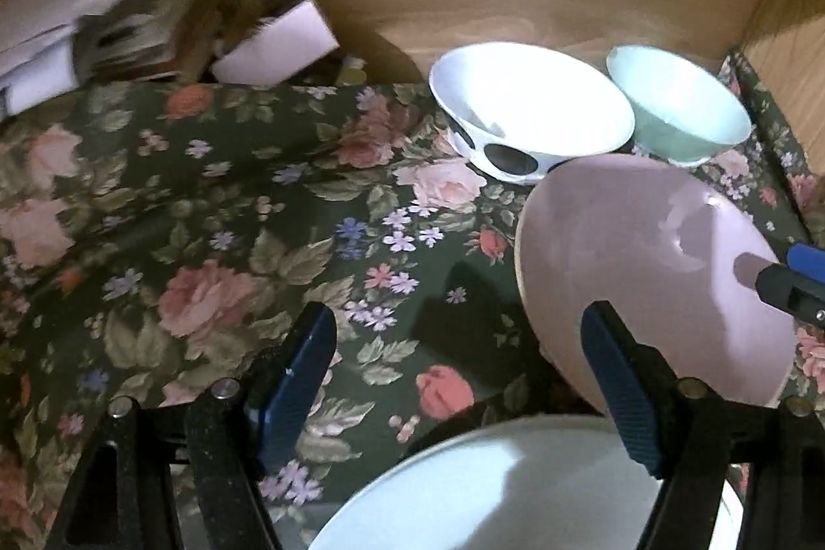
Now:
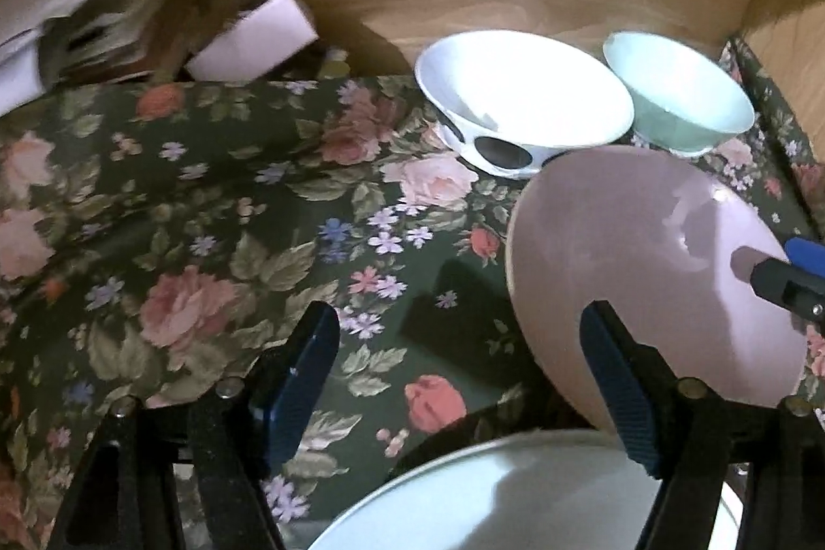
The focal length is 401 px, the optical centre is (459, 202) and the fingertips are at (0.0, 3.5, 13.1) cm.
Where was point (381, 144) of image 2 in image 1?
[394, 149]
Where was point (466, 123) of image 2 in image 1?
[476, 130]
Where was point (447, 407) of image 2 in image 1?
[456, 396]
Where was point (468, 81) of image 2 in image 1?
[477, 92]
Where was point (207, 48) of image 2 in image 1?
[232, 52]
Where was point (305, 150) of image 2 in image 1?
[322, 152]
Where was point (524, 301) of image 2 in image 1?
[530, 298]
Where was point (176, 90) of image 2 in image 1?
[204, 91]
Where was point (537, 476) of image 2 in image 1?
[539, 466]
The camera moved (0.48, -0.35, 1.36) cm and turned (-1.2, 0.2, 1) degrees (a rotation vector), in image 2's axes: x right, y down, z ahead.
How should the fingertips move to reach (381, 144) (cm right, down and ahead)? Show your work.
Same point in image 1: (394, 149)
Lens distortion: too large to triangulate
Depth by eye ≈ 26.0 cm
Right of the camera = (x - centre x) × depth / focal length = (381 - 459) × 26.0 / 401 = -5.1 cm
Down from the camera = (y - centre y) × depth / focal length = (144 - 202) × 26.0 / 401 = -3.8 cm
Offset = (right, down, depth) - fingertips = (-5.1, -3.8, 26.0) - (0.0, 3.5, 13.1) = (-5.1, -7.3, 12.9) cm
Would closing now pinch that exact spot? no
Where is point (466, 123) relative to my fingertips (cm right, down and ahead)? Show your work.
Same point in image 1: (476, 130)
Lens distortion: small
Without the rotation = (476, 130) rotated by (1.2, -0.2, -1) degrees = (473, 121)
Disparity in x = 473 - 466 = 7 px, too small to triangulate
Depth by eye ≈ 21.1 cm
Right of the camera = (x - centre x) × depth / focal length = (466 - 459) × 21.1 / 401 = 0.4 cm
Down from the camera = (y - centre y) × depth / focal length = (123 - 202) × 21.1 / 401 = -4.2 cm
Offset = (right, down, depth) - fingertips = (0.4, -4.2, 21.1) - (0.0, 3.5, 13.1) = (0.4, -7.7, 8.0) cm
Would closing now pinch that exact spot? no
